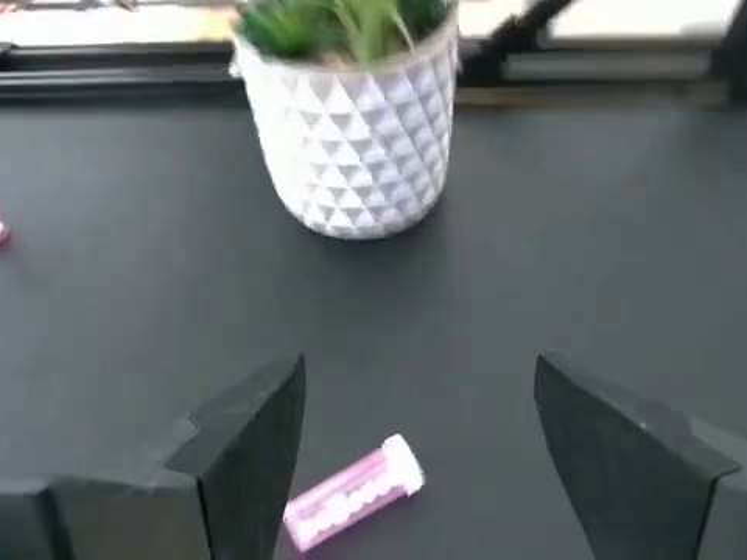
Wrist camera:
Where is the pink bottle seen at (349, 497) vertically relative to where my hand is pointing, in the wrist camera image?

down 0.119 metres

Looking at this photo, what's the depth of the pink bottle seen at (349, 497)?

approximately 0.236 metres

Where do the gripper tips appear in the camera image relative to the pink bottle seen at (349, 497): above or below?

above

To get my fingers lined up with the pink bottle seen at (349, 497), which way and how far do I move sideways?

left 0.023 metres

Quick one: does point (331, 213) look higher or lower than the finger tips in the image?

higher

